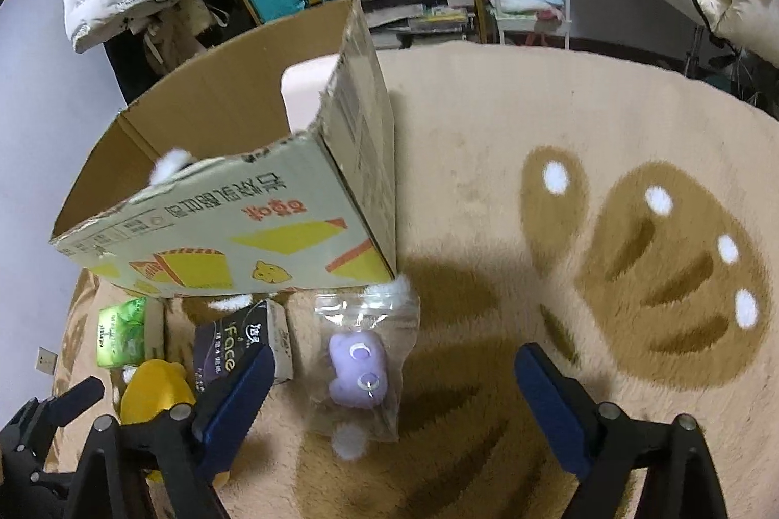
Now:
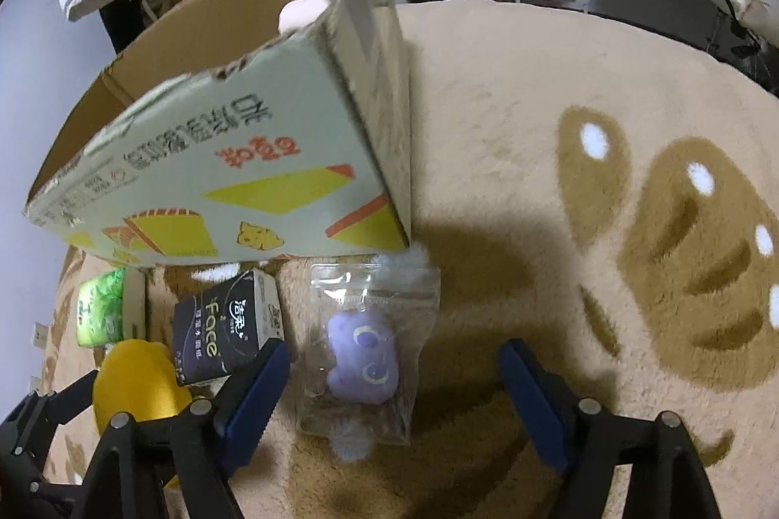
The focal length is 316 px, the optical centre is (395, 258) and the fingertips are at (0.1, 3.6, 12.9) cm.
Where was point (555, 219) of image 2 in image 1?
[518, 250]
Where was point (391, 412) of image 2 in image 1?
[383, 415]
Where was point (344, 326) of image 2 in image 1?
[342, 344]
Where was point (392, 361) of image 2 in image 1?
[381, 372]
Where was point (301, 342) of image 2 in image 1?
[306, 359]
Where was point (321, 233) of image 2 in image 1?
[322, 269]
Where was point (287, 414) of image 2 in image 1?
[294, 420]
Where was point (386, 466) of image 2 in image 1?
[379, 462]
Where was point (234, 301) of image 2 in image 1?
[250, 325]
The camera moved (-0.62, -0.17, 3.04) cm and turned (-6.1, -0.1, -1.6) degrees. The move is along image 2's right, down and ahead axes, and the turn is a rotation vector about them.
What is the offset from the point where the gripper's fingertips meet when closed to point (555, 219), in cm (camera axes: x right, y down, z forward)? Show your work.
In image 1: (518, 250)
Lens distortion: too large to triangulate
Depth ≈ 13.3 cm
Right of the camera ≈ 7.5 cm
Down from the camera ≈ -1.8 cm
From the fingertips = (right, down, depth) - fingertips = (7.5, -1.8, 13.3) - (0.1, 3.6, 12.9) = (7.4, -5.4, 0.4) cm
Between the fingers? no
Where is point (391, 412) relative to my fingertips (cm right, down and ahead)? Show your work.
In image 1: (383, 415)
Lens distortion: small
Corrected for the turn = (383, 415) rotated by (6.1, 0.1, 1.6) degrees = (380, 375)
Disparity in y = 375 - 412 = -37 px
Pixels from centre = 375 - 258 = 117 px
Depth = (focal length · move down - pixels from centre · move ahead) / disparity = (316 · (-0.17) - 117 · 3.04) / (-37) = (-53.72 - 355.68) / (-37) = -409.4 / (-37) = 11.1 cm
Right of the camera ≈ -0.1 cm
Down from the camera ≈ 5.9 cm
From the fingertips = (right, down, depth) - fingertips = (-0.1, 5.9, 11.1) - (0.1, 3.6, 12.9) = (-0.2, 2.3, -1.8) cm
Between the fingers? maybe
